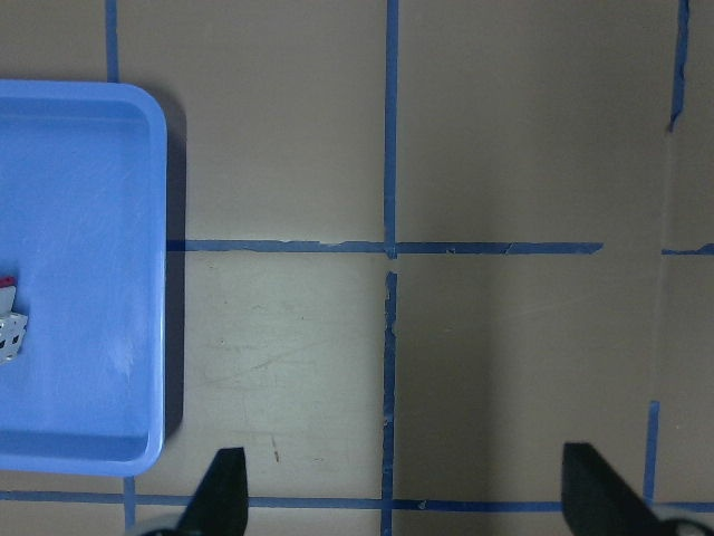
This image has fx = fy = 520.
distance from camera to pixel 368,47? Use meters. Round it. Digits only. 0.44
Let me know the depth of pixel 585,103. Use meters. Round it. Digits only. 0.44
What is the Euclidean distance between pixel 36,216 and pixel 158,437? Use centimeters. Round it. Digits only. 22
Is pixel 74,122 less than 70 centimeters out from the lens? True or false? true
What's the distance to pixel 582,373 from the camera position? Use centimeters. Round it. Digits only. 46
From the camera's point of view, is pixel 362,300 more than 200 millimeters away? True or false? true
